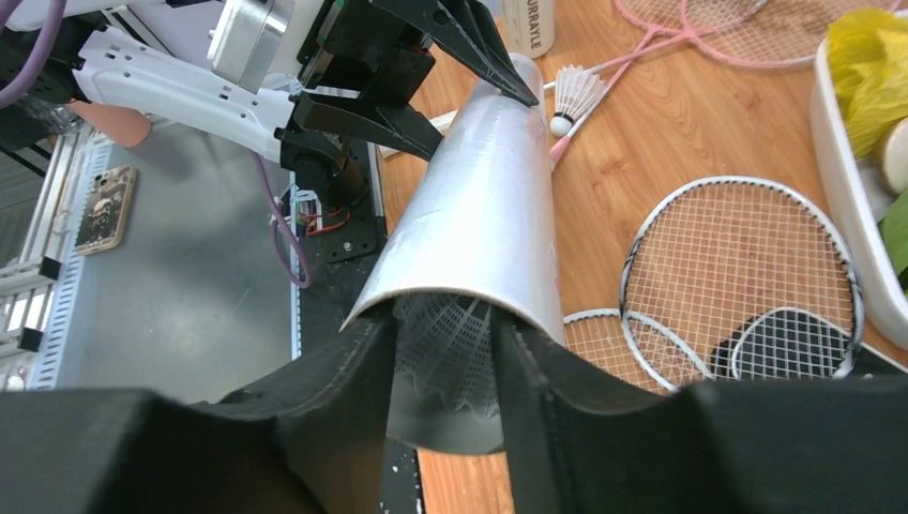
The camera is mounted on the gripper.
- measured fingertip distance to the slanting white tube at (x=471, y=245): 3 cm
